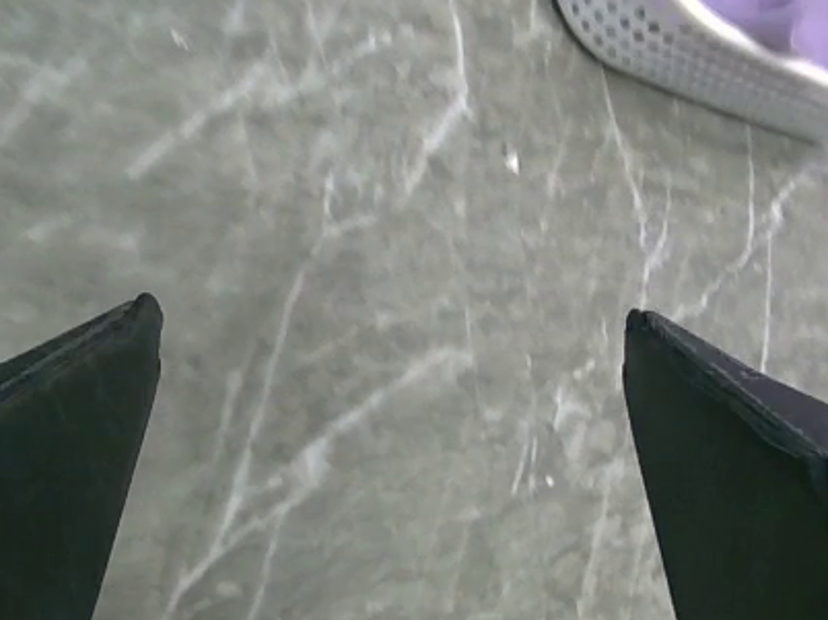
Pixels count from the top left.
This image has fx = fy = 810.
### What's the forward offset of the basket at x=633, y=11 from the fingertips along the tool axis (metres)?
About 0.282 m

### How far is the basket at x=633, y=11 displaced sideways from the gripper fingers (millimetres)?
Right 115 mm

